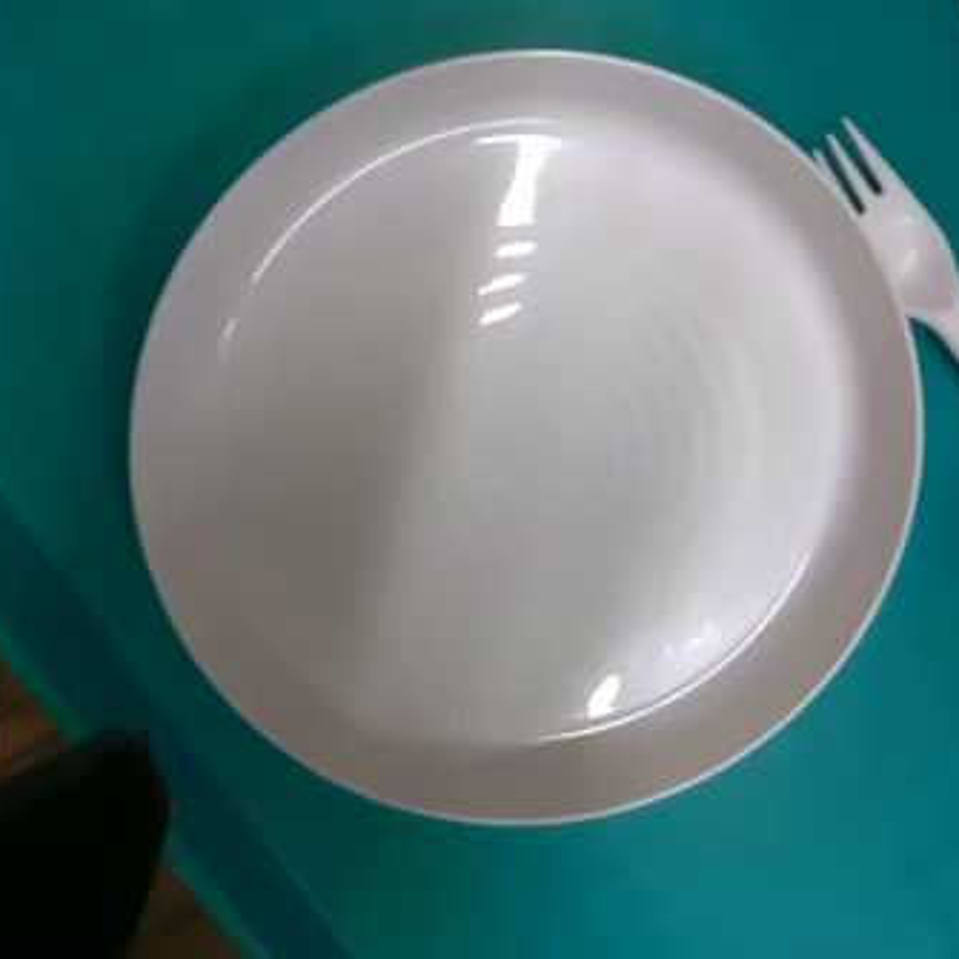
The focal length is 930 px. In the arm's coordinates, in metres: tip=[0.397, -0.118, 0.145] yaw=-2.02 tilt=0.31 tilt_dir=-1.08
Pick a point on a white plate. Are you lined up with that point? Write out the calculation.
White plate: at (528, 448)
Where the gripper would land: (500, 463)
Error right in the image ~ 0.007 m
Error up in the image ~ 0.003 m
Image right, in the arm's axes = (cos(yaw), sin(yaw)) = (cos(-2.02), sin(-2.02)) = (-0.434, -0.901)
Image up, in the arm's axes = (-sin(yaw), cos(yaw)) = (0.901, -0.434)
Move = error right * image right + error up * image up = 0.007 * (-0.434, -0.901) + 0.003 * (0.901, -0.434) = (0.000, -0.008) m
Target = tip + move = (0.397, -0.118) + (0.000, -0.008) = (0.397, -0.126) m
Distance to move = sqrt(0.000**2 + (-0.008)**2) = 0.008 m
Lined up (within 0.02 m)? 0.008 < 0.02, so yes
